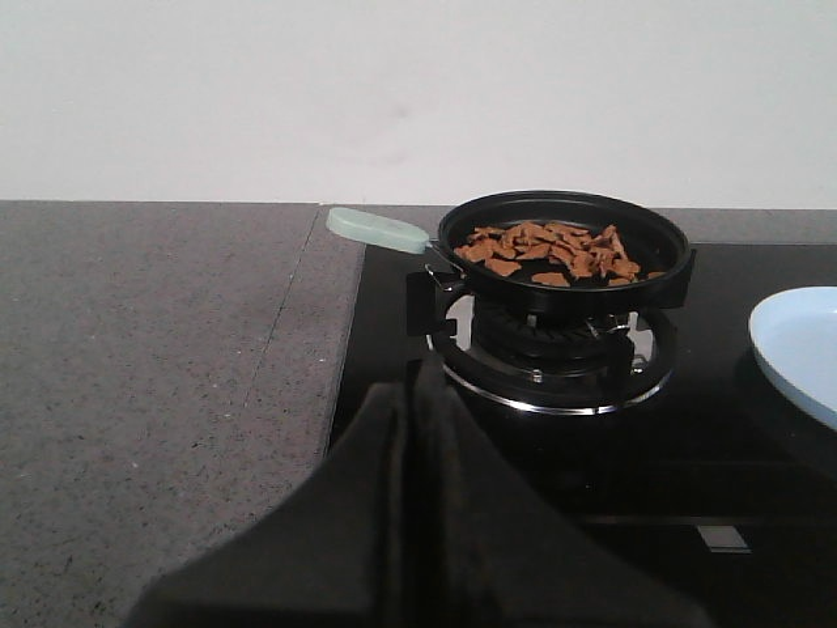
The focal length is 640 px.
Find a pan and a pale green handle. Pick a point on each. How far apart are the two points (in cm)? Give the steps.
Pan: pixel (655, 242), depth ≈ 45.2 cm
Pale green handle: pixel (349, 223), depth ≈ 37.5 cm
Gap across the image ≈ 20.7 cm
Depth gap = 45.2 − 37.5 = 7.7 cm
Distance = √(gap across the image² + depth gap²) = √(20.7² + 7.7²) = 22.1 cm
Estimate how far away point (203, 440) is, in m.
0.385
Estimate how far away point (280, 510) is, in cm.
7.4
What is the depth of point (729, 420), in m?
0.401
